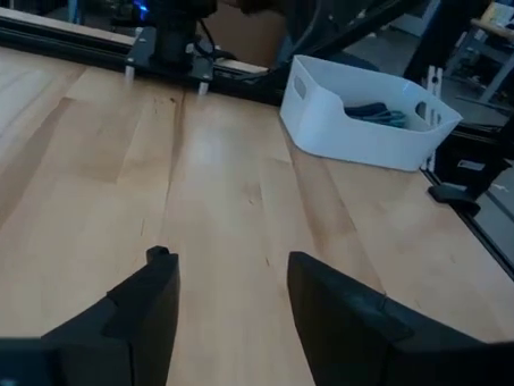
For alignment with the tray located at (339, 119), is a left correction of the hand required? No
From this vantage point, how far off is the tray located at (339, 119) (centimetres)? 42.7cm
